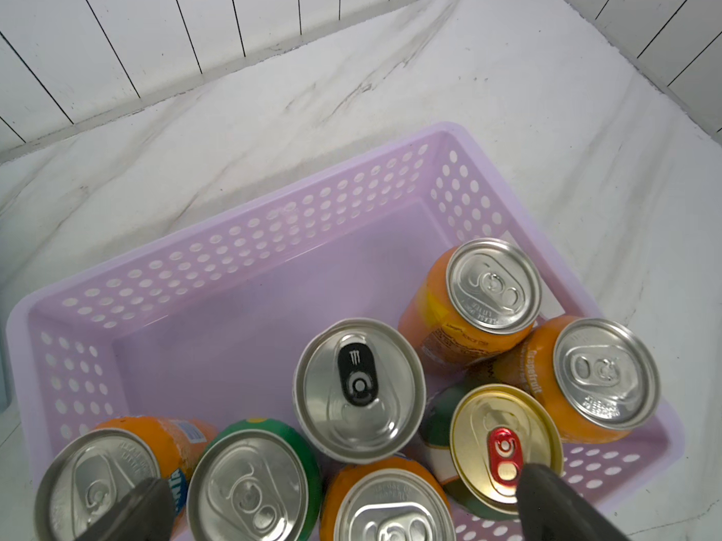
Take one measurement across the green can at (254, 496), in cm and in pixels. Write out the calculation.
True size ≈ 6.0 cm
Endpoints: (187, 496), (321, 496)
Apparent size = 321 - 187 = 134 px
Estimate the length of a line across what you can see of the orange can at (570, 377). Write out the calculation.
True size ≈ 5.7 cm
Endpoints: (548, 412), (608, 320)
Apparent size = sqrt((608 - 548)^2 + (412 - 320)^2) = 110 px
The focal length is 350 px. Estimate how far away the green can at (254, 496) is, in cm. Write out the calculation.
Distance = focal length * true size / apparent size = 350 * 6.0 / 134 = 15.7 cm
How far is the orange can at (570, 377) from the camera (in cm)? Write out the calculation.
Distance = focal length * true size / apparent size = 350 * 5.7 / 110 = 18.1 cm
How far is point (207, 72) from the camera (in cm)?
39.4
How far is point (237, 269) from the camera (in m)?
0.290
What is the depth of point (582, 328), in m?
0.183
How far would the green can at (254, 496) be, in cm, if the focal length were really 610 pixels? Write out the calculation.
Distance = focal length * true size / apparent size = 610 * 6.0 / 134 = 27.3 cm
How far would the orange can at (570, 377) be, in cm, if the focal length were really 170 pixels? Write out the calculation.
Distance = focal length * true size / apparent size = 170 * 5.7 / 110 = 8.8 cm
